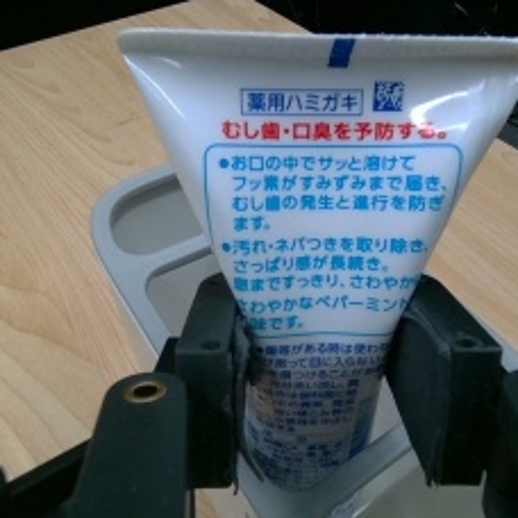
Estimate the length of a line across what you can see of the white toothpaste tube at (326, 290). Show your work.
Physical size ~ 7.7 cm
Edge pixels: (322, 479), (332, 38)
Size in the image = sqrt((332 - 322)**2 + (479 - 38)**2) = 441 px
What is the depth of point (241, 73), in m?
0.071
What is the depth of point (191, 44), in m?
0.069
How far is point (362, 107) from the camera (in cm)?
7.3
